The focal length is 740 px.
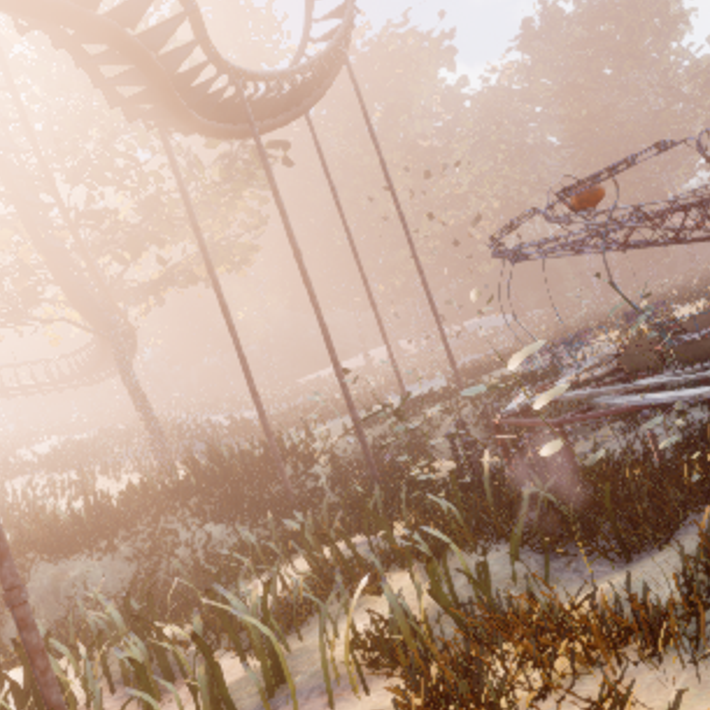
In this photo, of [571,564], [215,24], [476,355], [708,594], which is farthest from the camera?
[215,24]

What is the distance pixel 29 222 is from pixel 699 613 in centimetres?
2380

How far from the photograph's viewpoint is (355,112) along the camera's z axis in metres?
74.3

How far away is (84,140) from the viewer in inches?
1090

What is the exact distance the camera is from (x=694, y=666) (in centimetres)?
473

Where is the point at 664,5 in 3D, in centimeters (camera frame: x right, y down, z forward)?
(2596, -2912, 6220)

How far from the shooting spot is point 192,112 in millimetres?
15327

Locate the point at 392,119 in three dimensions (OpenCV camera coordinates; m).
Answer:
(3.89, -23.63, 75.72)

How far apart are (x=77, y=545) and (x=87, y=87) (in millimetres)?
17851

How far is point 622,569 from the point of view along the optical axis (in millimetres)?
7575

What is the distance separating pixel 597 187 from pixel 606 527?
596 centimetres

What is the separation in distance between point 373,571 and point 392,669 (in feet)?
7.75

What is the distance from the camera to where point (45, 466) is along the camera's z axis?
119ft

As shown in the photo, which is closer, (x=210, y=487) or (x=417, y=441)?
(x=210, y=487)

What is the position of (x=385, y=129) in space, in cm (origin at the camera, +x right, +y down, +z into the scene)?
(328, -2341, 7812)

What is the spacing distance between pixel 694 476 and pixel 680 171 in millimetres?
75019

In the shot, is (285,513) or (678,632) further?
(285,513)

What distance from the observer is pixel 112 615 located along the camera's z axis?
8.59m

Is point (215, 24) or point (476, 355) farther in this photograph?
point (215, 24)

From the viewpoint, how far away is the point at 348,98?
76.1 m

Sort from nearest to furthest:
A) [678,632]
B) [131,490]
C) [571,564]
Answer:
[678,632] < [571,564] < [131,490]

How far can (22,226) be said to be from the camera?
24857 millimetres

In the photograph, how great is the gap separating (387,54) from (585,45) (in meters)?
20.6
